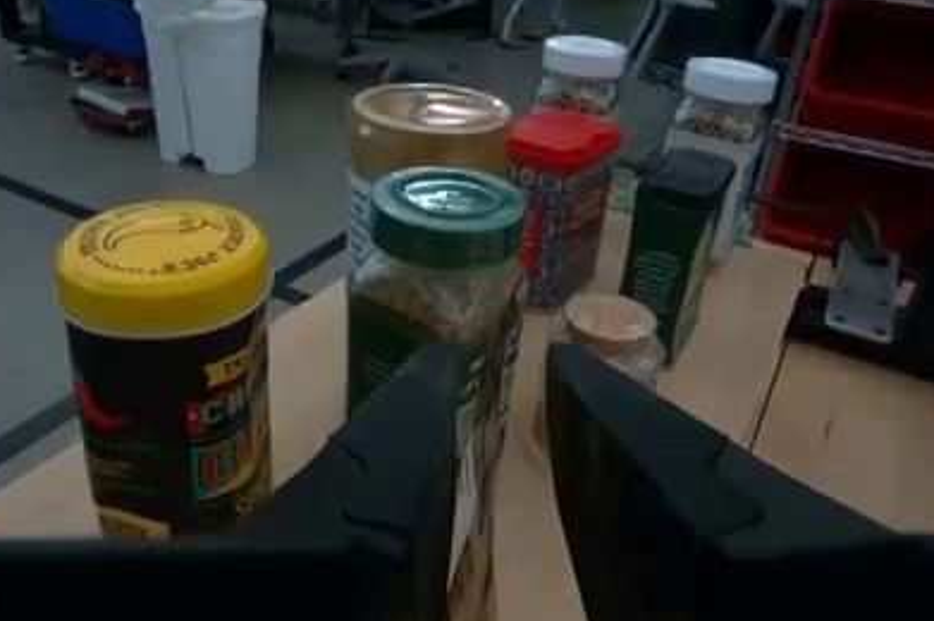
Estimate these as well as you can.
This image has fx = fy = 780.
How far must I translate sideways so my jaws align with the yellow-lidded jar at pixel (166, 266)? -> 0.070 metres to the left
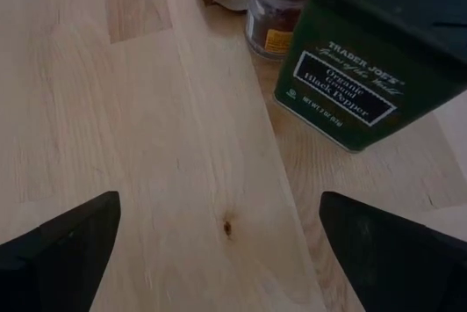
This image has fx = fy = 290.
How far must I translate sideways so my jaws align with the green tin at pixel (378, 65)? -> 0.053 metres to the right
